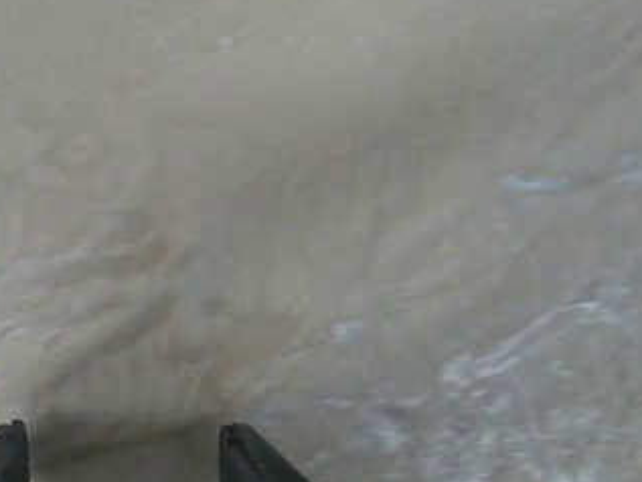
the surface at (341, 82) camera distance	0.15 m.
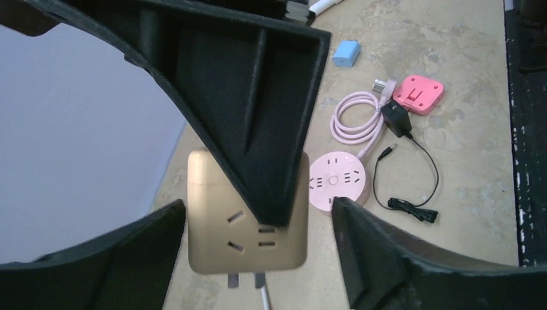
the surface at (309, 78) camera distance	0.10 m.
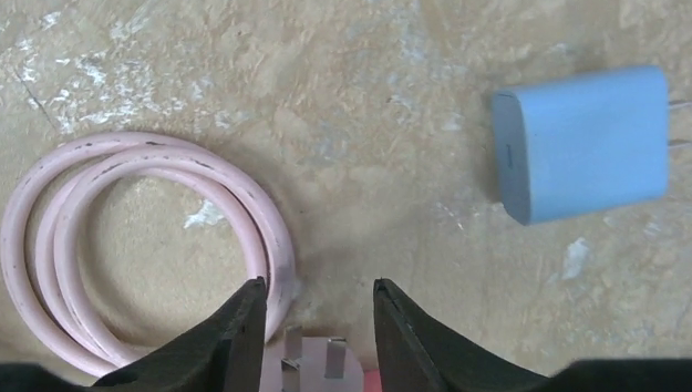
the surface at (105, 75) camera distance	0.15 m.
